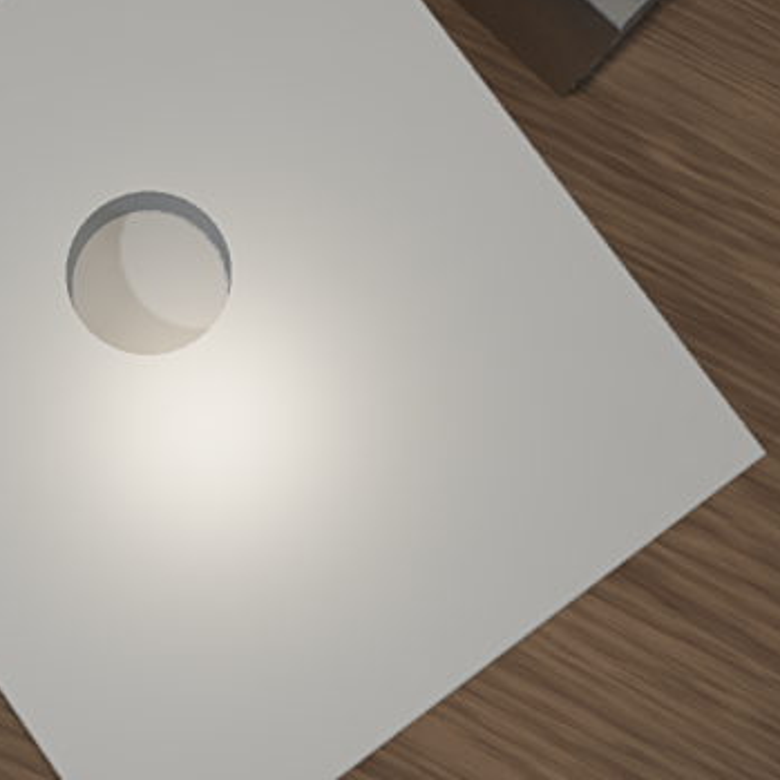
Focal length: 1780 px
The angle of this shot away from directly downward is 8 deg.
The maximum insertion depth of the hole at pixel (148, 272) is 2.1 cm.
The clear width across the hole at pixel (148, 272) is 3.4 cm.
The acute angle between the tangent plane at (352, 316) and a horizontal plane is 0 deg.
